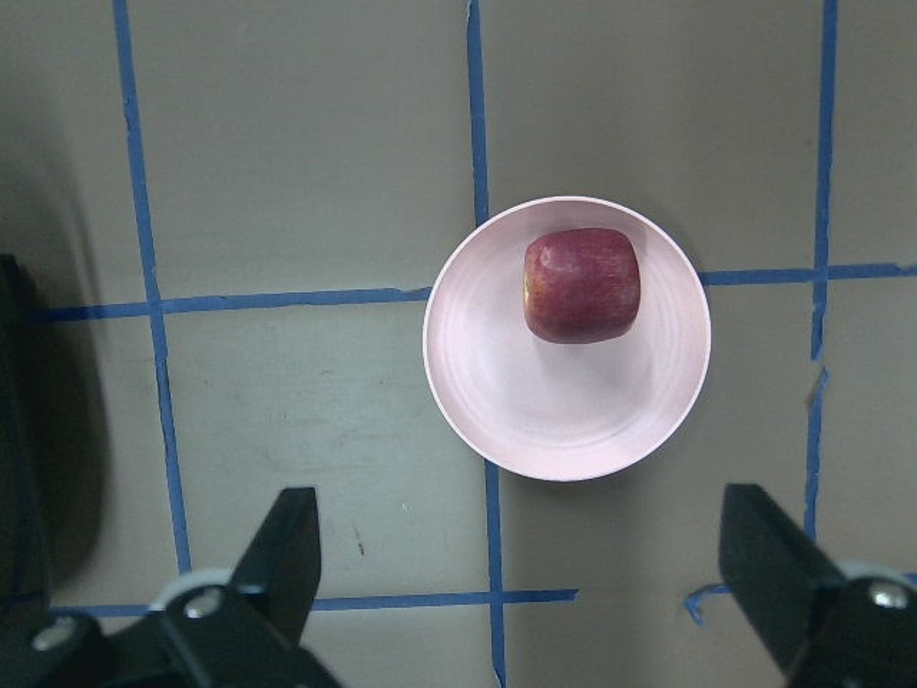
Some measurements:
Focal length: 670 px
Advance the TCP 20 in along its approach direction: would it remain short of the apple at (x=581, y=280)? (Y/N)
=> N
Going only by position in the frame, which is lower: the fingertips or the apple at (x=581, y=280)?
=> the fingertips
